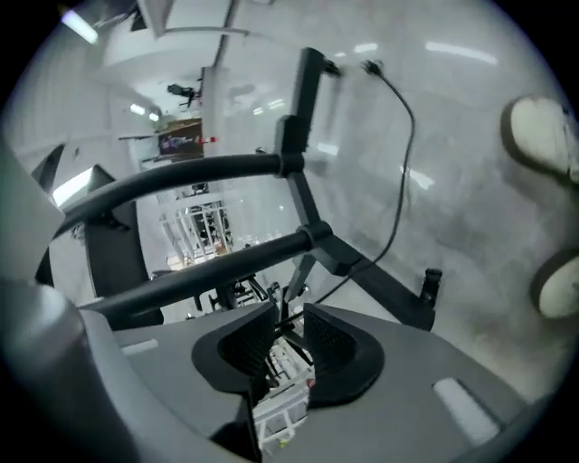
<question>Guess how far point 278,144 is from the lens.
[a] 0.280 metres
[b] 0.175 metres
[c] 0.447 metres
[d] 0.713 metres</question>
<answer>a</answer>
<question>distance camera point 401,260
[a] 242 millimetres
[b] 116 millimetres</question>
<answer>a</answer>
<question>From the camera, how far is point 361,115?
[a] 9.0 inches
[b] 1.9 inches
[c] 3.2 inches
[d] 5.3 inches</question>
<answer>a</answer>
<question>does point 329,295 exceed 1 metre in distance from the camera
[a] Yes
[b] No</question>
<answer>b</answer>
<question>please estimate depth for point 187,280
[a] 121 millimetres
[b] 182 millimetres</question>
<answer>b</answer>
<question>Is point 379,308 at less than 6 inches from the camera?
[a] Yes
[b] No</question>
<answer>b</answer>
